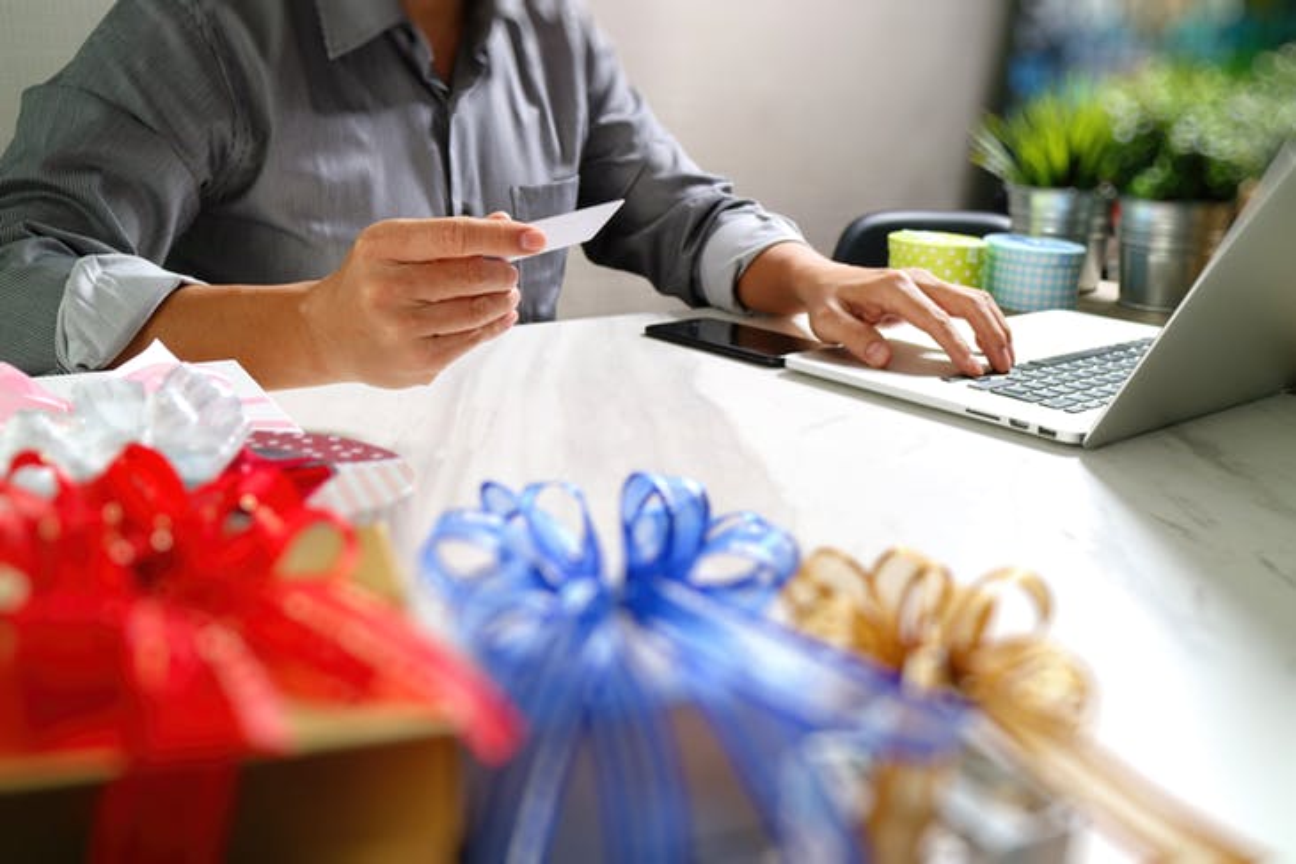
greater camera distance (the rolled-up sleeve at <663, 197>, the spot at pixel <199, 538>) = the rolled-up sleeve at <663, 197>
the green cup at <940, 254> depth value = 1.61 m
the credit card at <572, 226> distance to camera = 1.13 m
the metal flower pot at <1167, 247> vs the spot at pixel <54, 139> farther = the metal flower pot at <1167, 247>
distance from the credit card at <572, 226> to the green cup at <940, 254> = 0.58 m
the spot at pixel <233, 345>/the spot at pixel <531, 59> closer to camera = the spot at pixel <233, 345>
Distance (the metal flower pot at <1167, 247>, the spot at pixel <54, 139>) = 0.96 m
